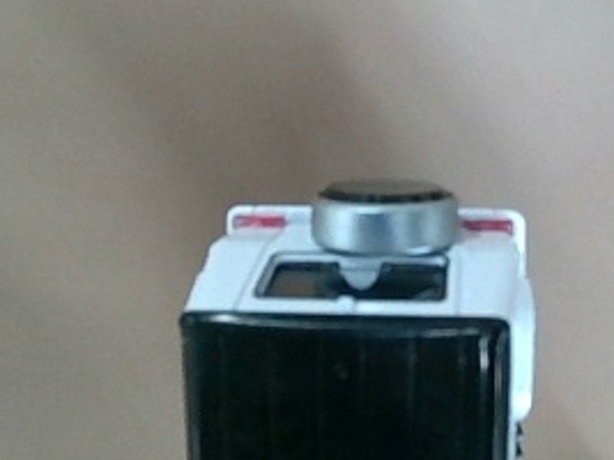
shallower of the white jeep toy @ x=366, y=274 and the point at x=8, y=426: The white jeep toy @ x=366, y=274.
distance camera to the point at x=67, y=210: 355 millimeters.
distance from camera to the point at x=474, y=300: 121 millimeters.
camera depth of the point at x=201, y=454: 126 millimeters.
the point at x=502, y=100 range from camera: 330 millimeters.
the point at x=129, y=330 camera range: 369 millimeters.
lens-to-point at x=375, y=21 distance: 325 millimeters.
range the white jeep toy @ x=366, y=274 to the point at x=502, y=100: 218 millimeters.
